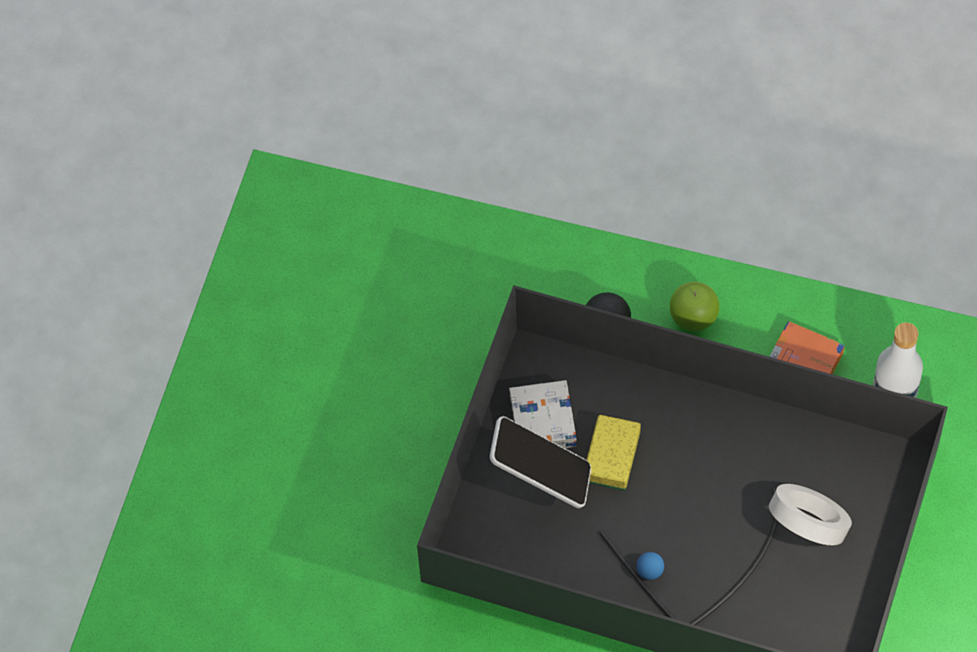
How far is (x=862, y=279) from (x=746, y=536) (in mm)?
970

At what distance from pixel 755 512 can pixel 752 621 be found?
15.5 cm

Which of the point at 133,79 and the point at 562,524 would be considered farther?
the point at 133,79

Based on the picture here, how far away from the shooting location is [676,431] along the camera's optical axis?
13.871 feet

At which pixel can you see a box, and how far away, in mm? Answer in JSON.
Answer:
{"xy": [807, 349], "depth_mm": 4255}

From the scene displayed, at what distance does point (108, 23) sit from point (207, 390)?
1.198 m

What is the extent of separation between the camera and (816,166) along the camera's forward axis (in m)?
5.119

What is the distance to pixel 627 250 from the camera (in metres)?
4.363

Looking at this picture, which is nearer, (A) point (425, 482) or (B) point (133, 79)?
(A) point (425, 482)

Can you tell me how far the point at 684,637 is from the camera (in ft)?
13.150

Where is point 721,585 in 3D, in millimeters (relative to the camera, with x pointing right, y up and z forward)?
(307, -341, 4123)

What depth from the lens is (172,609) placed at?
13.547ft

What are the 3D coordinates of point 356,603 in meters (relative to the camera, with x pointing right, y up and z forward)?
(-0.175, -0.366, 4.127)

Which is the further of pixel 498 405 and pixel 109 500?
pixel 109 500

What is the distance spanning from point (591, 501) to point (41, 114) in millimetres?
1470

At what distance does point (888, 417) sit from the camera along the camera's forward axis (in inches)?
164.56

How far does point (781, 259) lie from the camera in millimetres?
5041

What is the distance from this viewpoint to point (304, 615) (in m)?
4.121
